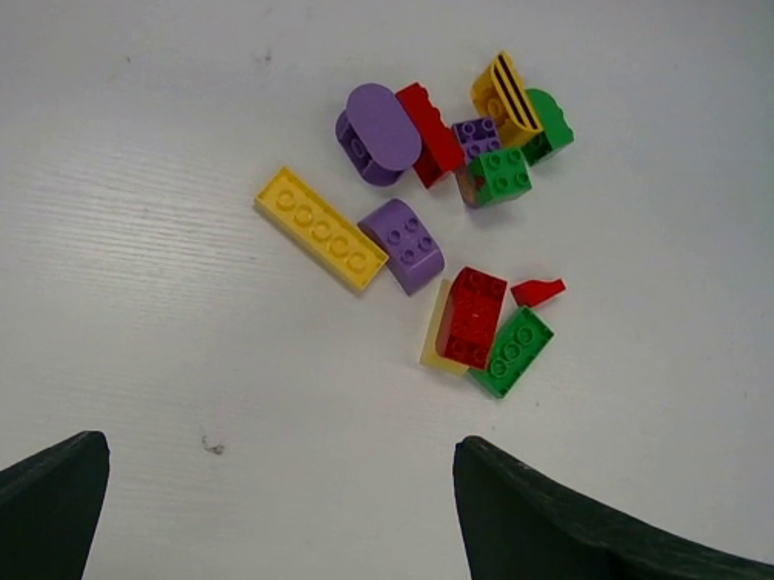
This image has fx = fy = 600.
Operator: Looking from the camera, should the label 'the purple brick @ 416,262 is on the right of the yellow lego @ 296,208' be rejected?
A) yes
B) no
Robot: B
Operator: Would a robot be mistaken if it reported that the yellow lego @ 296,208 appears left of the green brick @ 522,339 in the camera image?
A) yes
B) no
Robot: B
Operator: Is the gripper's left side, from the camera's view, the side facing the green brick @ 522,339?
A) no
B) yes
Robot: A
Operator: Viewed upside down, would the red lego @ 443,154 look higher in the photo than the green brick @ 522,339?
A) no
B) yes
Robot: A
